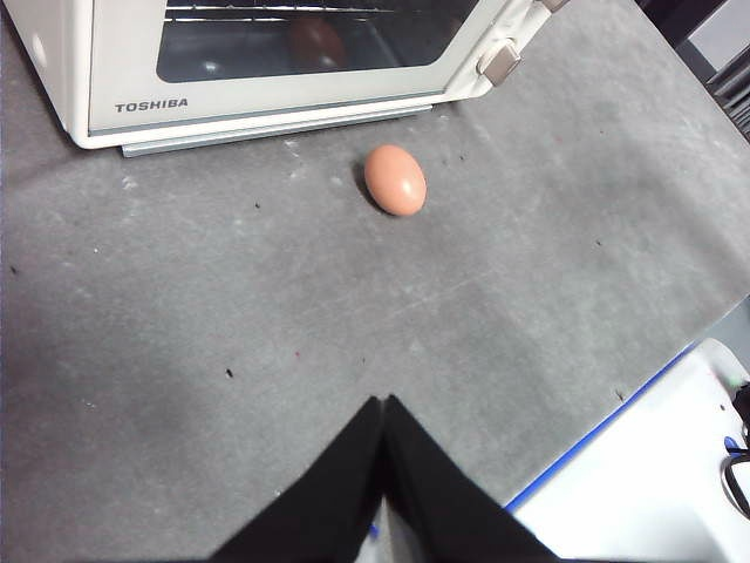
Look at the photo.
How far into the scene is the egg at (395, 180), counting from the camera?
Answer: approximately 40.3 cm
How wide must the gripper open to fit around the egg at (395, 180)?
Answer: approximately 4.8 cm
